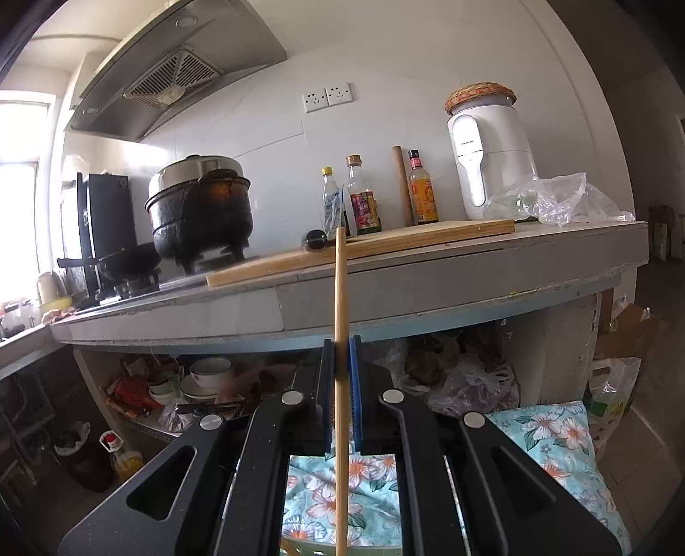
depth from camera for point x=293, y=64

roughly 74 centimeters

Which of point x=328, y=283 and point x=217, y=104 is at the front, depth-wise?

point x=328, y=283

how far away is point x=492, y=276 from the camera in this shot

roughly 26 centimeters

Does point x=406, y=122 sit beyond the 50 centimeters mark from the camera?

yes

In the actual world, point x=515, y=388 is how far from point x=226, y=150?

roughly 117 centimeters

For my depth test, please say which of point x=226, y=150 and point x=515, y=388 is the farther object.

point x=226, y=150

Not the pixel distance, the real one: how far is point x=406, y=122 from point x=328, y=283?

roughly 72 centimeters

